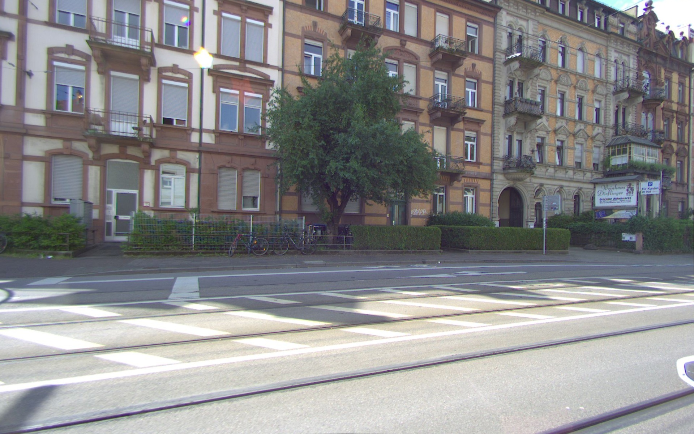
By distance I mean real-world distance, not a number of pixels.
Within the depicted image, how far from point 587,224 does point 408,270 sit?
19897 mm

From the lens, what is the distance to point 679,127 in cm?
3491

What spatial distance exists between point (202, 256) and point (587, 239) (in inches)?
970

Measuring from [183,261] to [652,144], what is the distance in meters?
35.9

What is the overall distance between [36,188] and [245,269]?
11.4 metres

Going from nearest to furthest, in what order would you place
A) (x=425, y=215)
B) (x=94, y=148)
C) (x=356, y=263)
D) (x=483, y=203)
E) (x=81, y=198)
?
(x=356, y=263)
(x=81, y=198)
(x=94, y=148)
(x=425, y=215)
(x=483, y=203)

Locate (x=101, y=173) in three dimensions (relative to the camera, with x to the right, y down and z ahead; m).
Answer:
(-11.02, -1.99, 15.78)

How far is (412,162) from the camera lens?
15.0m

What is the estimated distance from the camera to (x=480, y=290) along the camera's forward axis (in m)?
7.92

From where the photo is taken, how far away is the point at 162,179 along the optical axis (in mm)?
17035

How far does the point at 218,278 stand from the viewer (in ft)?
28.2

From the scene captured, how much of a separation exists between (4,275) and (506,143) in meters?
29.8

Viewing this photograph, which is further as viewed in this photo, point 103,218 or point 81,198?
point 103,218

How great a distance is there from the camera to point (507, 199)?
28.2 m

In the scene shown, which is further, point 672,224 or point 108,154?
point 672,224

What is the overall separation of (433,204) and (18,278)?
21.5 meters

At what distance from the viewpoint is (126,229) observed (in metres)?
13.4

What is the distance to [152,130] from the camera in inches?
651

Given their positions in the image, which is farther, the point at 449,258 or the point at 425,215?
the point at 425,215

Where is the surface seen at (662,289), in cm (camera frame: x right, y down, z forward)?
(772, 165, 878)

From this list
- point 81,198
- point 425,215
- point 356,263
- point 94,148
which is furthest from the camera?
point 425,215

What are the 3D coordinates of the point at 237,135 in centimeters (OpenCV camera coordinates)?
(-564, -408, 1789)

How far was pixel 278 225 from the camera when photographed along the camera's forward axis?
14444 mm
